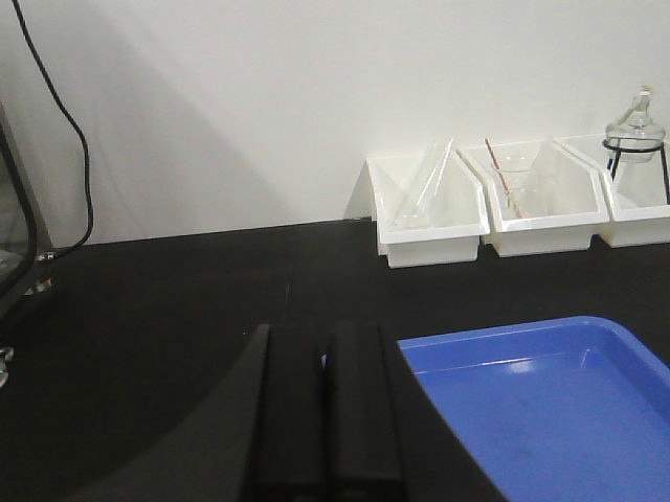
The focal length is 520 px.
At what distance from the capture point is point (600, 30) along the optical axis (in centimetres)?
83.3

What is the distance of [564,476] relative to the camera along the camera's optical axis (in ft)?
1.378

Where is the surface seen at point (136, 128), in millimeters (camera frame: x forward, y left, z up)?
(899, 324, 178)

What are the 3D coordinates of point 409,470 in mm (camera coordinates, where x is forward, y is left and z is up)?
(72, -12, -33)

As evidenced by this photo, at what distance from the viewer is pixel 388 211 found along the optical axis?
882 millimetres

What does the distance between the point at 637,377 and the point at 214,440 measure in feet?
1.763

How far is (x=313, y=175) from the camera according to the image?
0.937 meters

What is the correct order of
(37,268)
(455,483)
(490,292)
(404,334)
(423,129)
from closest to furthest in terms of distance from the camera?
(455,483) → (404,334) → (490,292) → (37,268) → (423,129)

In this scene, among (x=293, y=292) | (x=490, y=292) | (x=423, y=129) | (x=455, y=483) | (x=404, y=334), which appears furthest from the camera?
(x=423, y=129)

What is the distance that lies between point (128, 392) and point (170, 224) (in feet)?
1.459

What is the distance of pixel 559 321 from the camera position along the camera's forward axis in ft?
1.842

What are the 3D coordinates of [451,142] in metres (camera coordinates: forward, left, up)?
(0.907, -0.225, 0.155)

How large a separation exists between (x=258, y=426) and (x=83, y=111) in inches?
36.55

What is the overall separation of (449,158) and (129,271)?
1.876 ft

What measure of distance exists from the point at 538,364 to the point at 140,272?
61.4cm

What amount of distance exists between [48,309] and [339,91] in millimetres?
569

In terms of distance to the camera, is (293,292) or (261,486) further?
(293,292)

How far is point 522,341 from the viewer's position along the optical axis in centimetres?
55.3

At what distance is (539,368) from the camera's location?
53.8 centimetres

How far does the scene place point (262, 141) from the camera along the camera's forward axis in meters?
0.912

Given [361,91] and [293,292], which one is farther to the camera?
[361,91]

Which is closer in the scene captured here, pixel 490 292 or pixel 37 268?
pixel 490 292

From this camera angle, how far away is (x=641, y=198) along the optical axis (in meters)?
0.811
